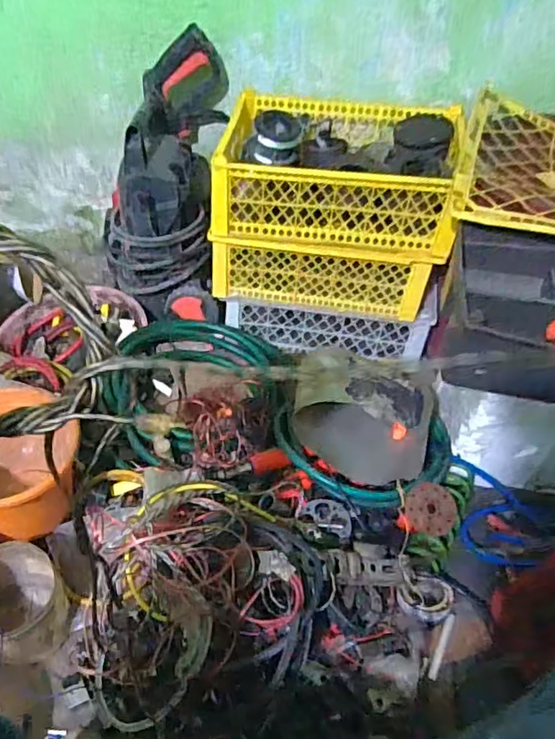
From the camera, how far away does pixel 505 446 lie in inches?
38.68

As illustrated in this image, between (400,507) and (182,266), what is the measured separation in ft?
2.144

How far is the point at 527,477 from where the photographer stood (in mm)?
1000

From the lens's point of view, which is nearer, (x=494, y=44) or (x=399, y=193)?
(x=399, y=193)

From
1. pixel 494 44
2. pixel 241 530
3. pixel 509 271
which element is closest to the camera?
pixel 241 530

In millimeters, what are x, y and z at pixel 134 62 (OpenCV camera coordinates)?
(-288, -568, 1225)

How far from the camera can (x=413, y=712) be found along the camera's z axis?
0.721 meters

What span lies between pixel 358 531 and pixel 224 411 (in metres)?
0.354

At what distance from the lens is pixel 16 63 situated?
4.132 feet

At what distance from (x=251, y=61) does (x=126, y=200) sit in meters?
0.345

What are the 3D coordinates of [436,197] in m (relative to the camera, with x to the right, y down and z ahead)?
(0.242, -0.251, 1.025)

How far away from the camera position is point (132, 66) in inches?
48.44

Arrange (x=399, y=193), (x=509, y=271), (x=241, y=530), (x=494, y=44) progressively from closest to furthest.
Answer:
1. (x=241, y=530)
2. (x=509, y=271)
3. (x=399, y=193)
4. (x=494, y=44)

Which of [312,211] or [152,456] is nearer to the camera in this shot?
[152,456]

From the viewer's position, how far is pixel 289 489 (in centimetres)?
93.6

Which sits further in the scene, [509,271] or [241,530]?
[509,271]

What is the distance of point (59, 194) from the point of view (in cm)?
141.5

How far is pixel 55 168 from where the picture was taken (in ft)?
4.529

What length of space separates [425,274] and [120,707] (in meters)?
0.884

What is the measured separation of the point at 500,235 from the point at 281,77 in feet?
1.890

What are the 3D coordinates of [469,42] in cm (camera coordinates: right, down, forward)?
(31.2, -52.8, 117.0)

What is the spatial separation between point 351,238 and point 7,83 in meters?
0.807

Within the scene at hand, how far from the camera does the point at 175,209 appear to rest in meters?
1.144
